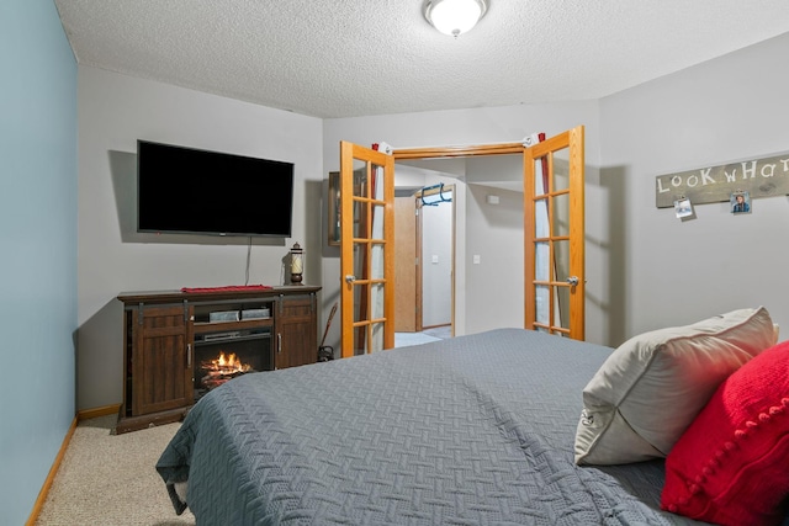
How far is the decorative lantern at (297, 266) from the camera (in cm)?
335.4
